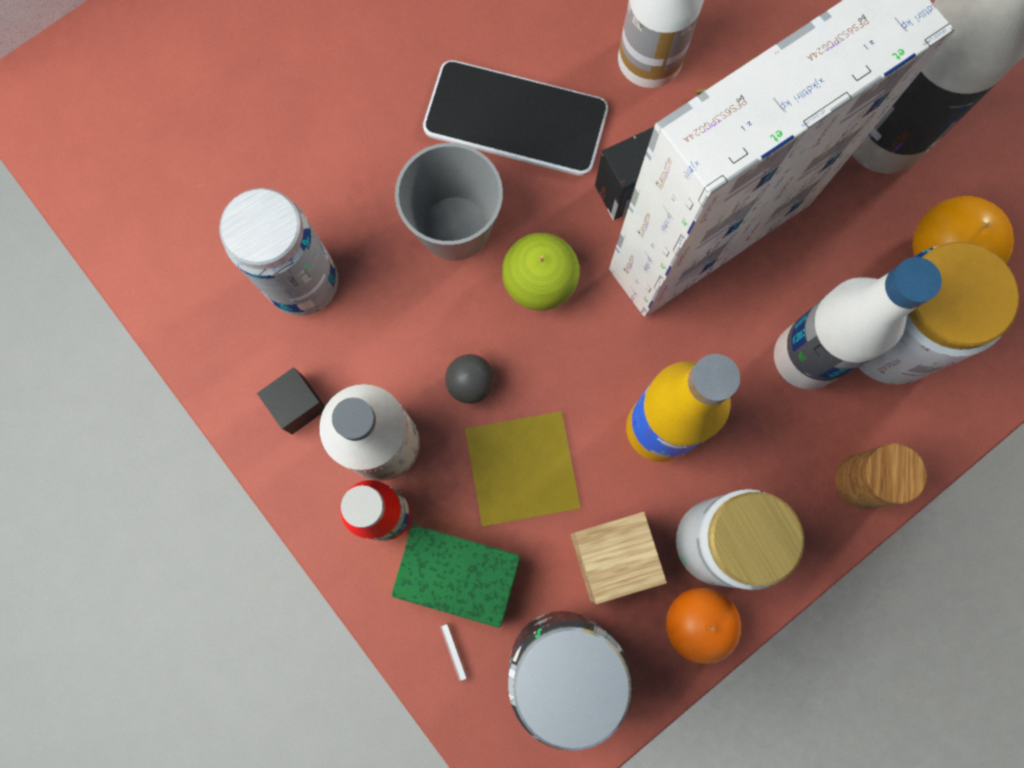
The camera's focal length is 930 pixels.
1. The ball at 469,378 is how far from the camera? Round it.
78 centimeters
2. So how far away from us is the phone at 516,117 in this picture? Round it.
86 centimeters
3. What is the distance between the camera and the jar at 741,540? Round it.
66 centimeters
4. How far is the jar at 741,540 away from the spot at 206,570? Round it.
109 centimeters
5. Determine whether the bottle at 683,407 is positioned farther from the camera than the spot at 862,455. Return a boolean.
False
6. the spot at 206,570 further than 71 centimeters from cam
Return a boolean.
True
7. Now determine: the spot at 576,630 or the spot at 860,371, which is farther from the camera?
The spot at 860,371
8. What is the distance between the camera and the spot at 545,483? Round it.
80 centimeters
